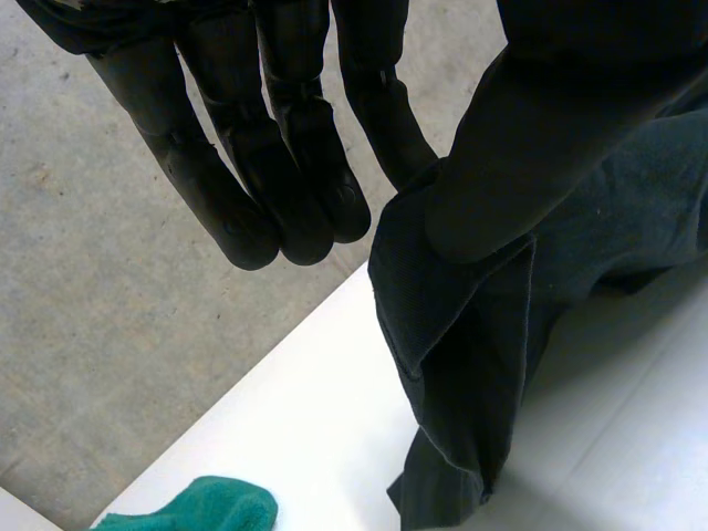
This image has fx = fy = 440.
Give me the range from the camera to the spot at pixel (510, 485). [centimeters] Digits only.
24.8
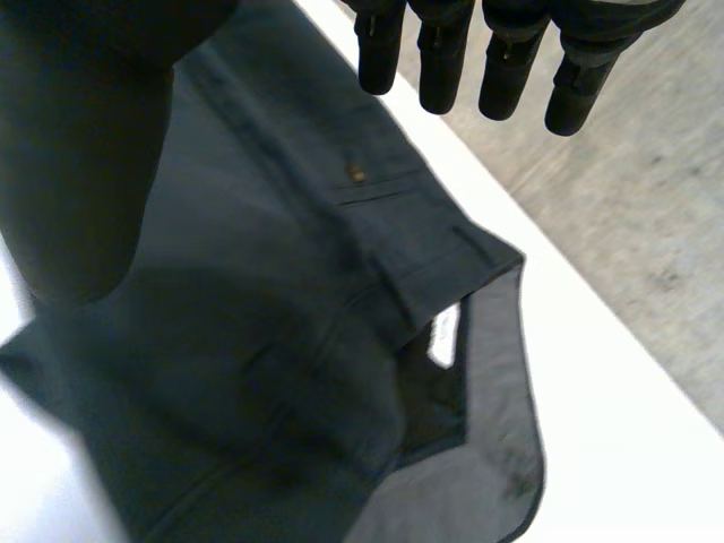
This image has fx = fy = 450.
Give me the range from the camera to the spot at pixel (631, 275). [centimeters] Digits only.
53.7
